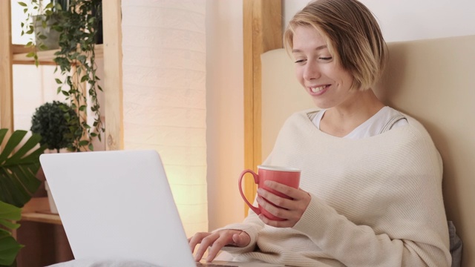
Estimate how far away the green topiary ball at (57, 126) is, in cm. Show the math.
Edges: (58, 100), (58, 152)
Actual size: about 20.6 cm
Size in the image = 152 - 100 = 52 px
Focal length: about 650 px
Distance from the camera = focal length * actual size / size in the image = 650 * 20.6 / 52 = 257.5 cm
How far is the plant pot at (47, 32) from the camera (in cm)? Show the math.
Edges: (45, 16), (45, 50)
Actual size: about 12.9 cm
Size in the image = 50 - 16 = 34 px
Distance from the camera = focal length * actual size / size in the image = 650 * 12.9 / 34 = 246.6 cm
